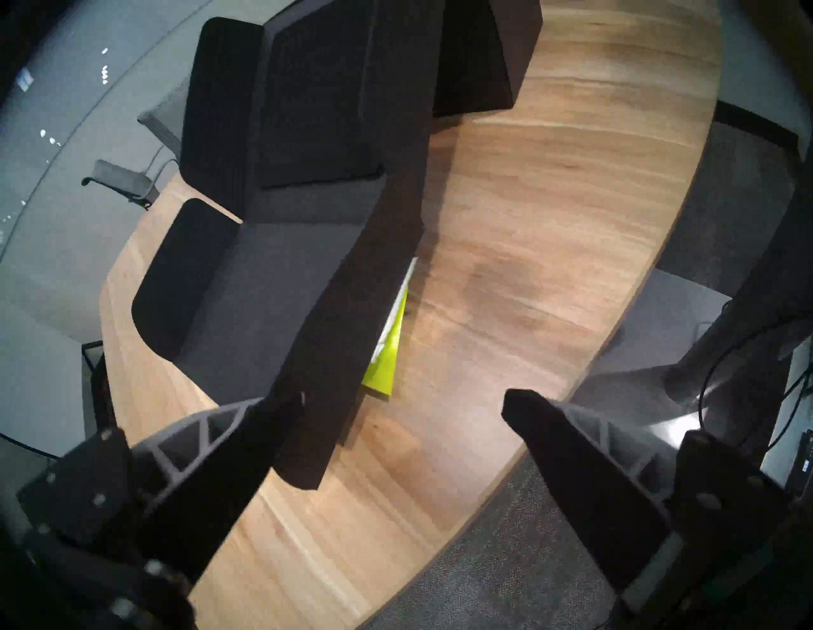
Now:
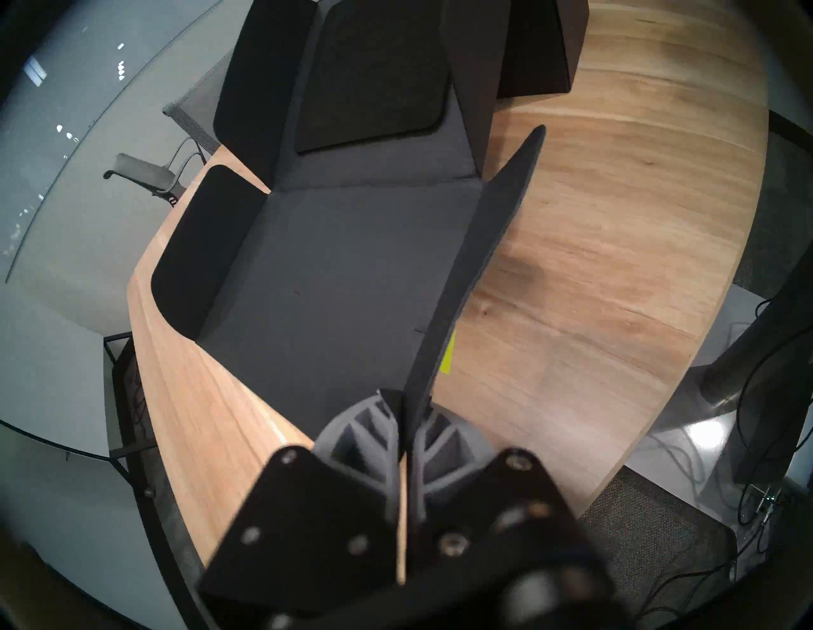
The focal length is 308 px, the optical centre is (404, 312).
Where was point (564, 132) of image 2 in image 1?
[494, 140]
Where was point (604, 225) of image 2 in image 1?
[517, 228]
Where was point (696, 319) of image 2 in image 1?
[599, 316]
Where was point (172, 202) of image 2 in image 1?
[146, 208]
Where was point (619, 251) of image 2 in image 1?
[528, 252]
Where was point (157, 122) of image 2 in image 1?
[136, 127]
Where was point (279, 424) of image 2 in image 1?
hidden
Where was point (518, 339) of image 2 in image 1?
[432, 337]
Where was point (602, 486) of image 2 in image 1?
[500, 476]
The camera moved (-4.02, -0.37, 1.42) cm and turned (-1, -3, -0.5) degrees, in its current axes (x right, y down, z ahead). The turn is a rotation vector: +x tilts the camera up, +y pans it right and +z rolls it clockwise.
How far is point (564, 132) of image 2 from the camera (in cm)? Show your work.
Match in image 1: (494, 140)
Lens distortion: too large to triangulate
Depth by eye: about 23.5 cm
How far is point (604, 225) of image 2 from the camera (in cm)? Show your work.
Match in image 1: (517, 228)
Lens distortion: too large to triangulate
Depth by eye: about 18.8 cm
